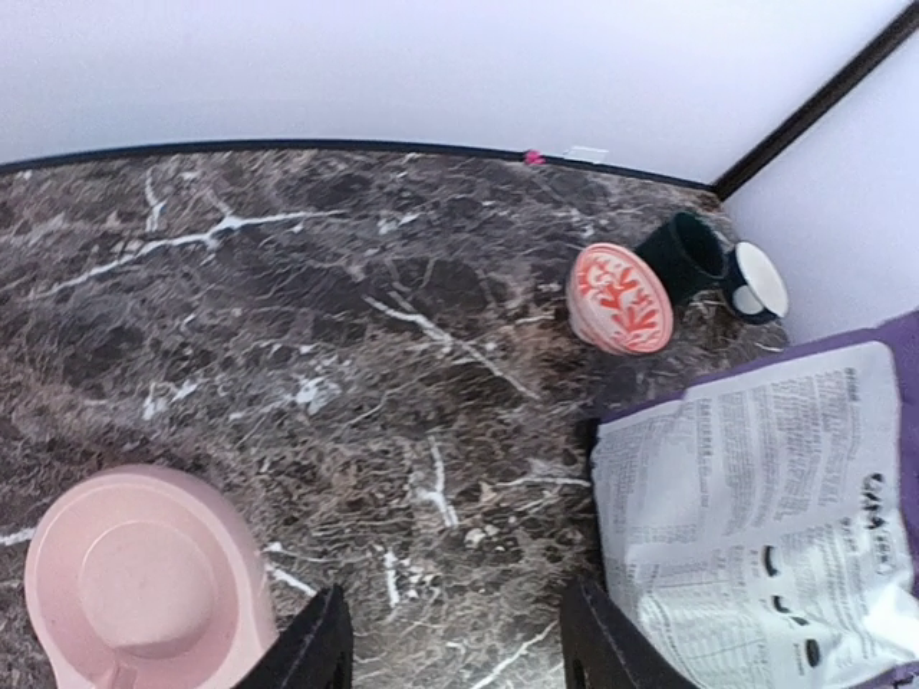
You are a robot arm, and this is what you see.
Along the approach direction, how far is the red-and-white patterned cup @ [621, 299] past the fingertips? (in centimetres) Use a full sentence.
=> In the gripper's forward direction, the gap from the tips to the red-and-white patterned cup @ [621, 299] measures 39.7 cm.
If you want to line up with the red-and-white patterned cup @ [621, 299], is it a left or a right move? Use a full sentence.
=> In the photo, the red-and-white patterned cup @ [621, 299] is found to the right of the gripper.
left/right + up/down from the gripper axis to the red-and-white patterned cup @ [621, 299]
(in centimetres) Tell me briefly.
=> It's 17.2 cm right and 6.4 cm down.
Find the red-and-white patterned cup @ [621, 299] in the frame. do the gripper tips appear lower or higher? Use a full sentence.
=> The gripper tips are lower in the frame.
